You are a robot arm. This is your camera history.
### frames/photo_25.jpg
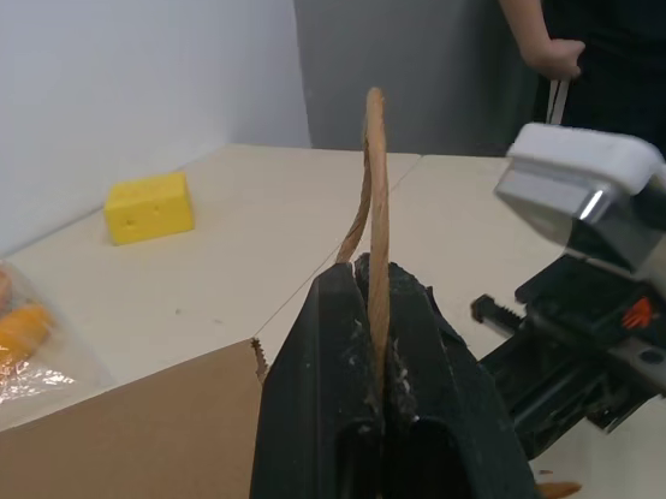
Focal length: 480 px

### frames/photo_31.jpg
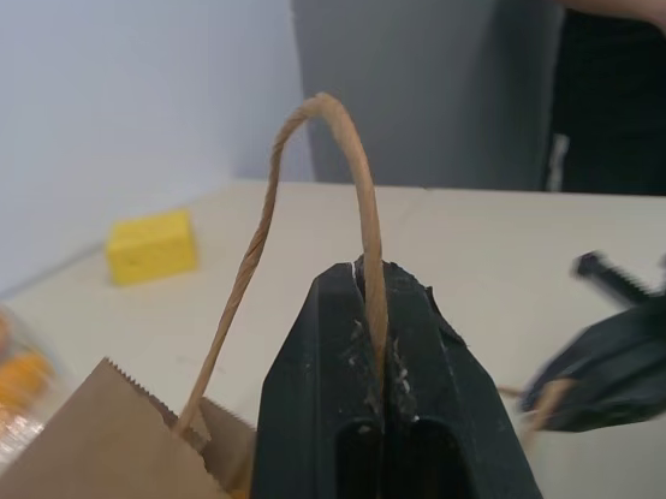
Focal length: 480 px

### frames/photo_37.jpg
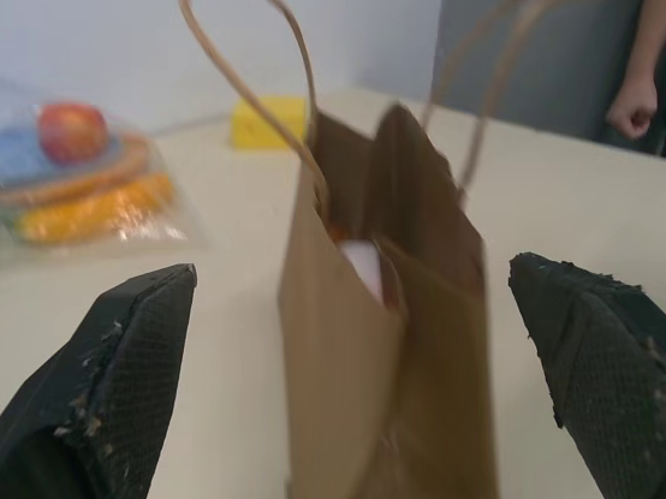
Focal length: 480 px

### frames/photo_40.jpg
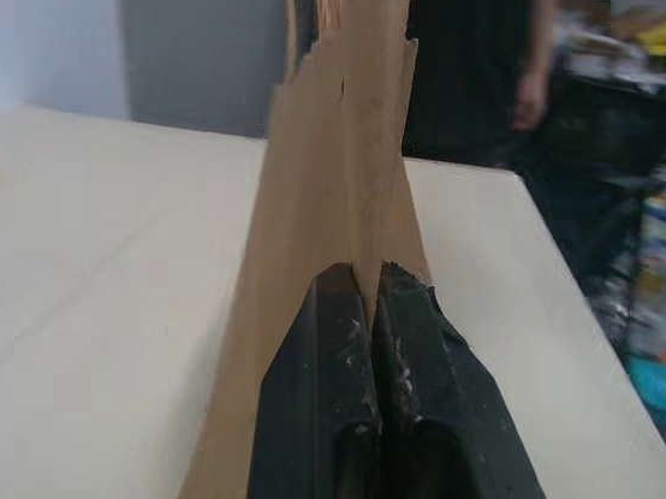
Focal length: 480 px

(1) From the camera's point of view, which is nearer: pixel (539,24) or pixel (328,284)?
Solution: pixel (328,284)
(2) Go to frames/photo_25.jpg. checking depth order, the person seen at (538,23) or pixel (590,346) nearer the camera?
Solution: pixel (590,346)
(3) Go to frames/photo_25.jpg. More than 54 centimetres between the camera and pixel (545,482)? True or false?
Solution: false
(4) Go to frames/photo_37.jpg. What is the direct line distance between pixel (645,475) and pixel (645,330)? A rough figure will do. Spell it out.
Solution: two centimetres
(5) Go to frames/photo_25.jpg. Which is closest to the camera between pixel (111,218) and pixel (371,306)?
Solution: pixel (371,306)
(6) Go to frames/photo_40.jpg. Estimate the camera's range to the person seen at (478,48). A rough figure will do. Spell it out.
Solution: eighty-eight centimetres
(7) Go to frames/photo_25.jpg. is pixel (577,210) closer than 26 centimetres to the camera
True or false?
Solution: true
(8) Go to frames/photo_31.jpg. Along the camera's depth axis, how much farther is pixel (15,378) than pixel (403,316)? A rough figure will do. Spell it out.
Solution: twenty-nine centimetres
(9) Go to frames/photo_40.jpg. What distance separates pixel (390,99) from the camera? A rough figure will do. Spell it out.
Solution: eight centimetres
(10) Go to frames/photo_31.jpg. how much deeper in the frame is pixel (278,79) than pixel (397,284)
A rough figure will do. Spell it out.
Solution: eighty-two centimetres
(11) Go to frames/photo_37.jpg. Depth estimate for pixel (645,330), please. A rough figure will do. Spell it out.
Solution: seven centimetres
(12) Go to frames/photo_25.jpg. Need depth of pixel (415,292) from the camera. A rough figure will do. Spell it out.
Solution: eight centimetres
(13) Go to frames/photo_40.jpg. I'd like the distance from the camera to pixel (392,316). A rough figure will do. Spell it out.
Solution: seven centimetres
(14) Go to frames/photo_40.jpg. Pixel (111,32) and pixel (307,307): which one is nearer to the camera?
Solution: pixel (307,307)
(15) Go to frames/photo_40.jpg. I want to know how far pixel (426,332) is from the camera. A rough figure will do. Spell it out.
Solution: seven centimetres
